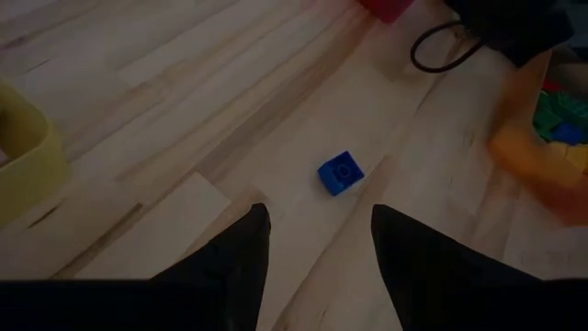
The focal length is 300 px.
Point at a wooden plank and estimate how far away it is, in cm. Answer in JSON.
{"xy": [39, 248], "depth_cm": 20.6}
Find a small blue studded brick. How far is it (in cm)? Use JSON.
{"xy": [340, 171], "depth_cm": 29.5}
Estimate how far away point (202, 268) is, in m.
0.061
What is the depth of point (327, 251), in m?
0.279
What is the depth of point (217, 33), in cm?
33.1
